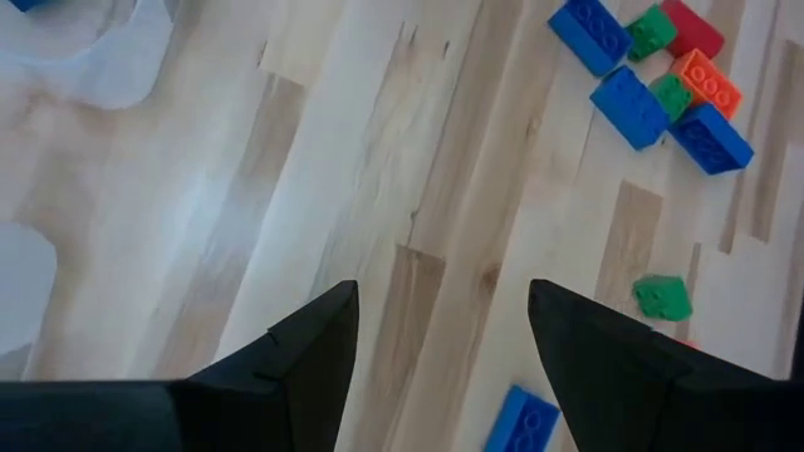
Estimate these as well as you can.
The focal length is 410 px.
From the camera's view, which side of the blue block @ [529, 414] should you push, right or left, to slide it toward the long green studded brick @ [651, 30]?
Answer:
left
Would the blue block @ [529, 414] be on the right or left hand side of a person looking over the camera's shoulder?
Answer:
right
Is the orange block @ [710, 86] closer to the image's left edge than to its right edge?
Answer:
no
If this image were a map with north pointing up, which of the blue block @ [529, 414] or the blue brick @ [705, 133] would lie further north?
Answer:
the blue brick
